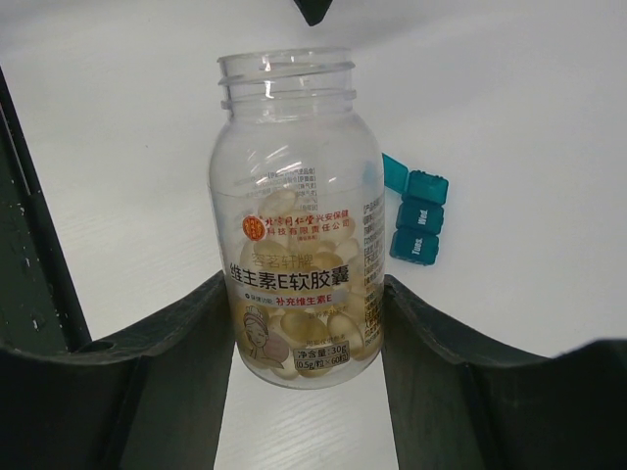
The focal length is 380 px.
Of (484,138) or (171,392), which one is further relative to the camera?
(484,138)

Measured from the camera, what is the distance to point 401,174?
35.6 centimetres

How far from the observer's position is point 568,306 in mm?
376

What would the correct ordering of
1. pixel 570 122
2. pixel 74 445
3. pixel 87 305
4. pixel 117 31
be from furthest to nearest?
1. pixel 570 122
2. pixel 117 31
3. pixel 87 305
4. pixel 74 445

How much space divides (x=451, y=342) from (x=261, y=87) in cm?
7.2

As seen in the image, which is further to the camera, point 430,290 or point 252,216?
point 430,290

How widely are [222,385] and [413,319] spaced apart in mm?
67

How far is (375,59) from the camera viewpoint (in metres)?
0.408

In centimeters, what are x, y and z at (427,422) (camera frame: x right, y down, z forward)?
(2.3, 3.9, 7.9)

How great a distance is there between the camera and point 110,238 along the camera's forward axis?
34.3cm

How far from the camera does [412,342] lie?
0.091 m

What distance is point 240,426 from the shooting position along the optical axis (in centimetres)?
32.4

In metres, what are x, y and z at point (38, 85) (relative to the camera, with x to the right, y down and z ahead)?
(-0.265, -0.143, 0.363)

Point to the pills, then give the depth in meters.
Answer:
(313, 338), 0.105 meters

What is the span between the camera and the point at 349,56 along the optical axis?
40.6 cm

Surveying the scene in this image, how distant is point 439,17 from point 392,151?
0.176 m

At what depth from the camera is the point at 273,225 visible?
9.5cm

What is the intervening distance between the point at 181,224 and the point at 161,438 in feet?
0.964
